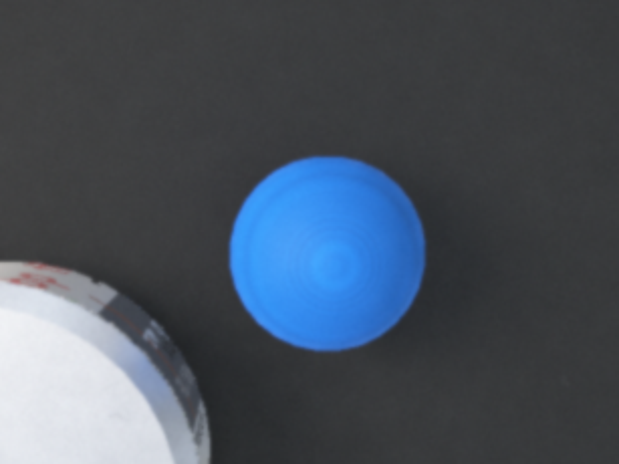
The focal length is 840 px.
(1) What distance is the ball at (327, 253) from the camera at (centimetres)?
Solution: About 15.0cm.
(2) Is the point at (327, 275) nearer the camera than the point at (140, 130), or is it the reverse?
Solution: The point at (327, 275).
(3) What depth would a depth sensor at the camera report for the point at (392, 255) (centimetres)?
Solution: About 15.4cm.
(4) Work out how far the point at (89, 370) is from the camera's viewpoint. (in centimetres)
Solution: About 15.3cm.
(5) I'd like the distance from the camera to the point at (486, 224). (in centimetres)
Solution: About 19.0cm.
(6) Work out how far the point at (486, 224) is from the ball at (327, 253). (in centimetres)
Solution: About 5.5cm.
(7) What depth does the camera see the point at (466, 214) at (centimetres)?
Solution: About 19.0cm.
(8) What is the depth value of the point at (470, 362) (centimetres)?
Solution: About 19.3cm.
